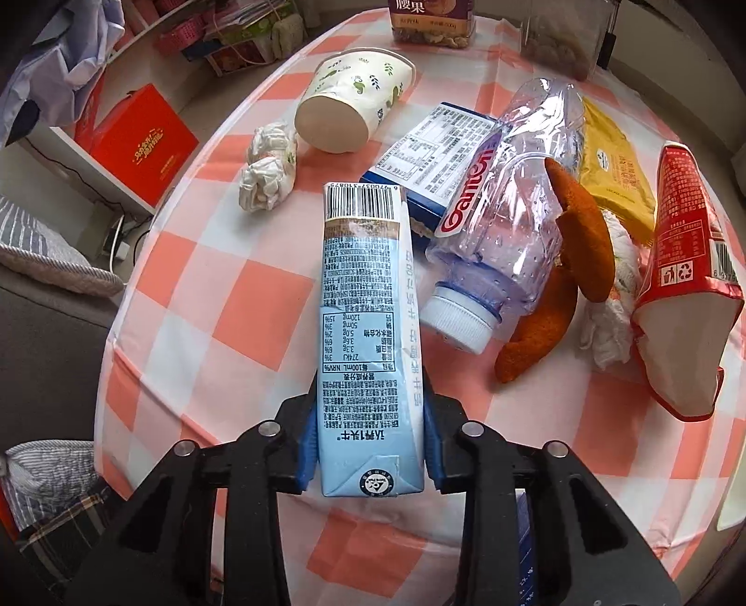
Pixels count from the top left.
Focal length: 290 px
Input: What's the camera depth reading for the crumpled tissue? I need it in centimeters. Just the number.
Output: 16.1
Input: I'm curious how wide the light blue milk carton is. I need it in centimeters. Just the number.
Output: 3.4
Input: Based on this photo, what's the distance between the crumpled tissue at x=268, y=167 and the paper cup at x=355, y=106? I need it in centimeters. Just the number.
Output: 6.7
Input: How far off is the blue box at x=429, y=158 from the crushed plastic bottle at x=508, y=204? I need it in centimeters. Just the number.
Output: 6.8
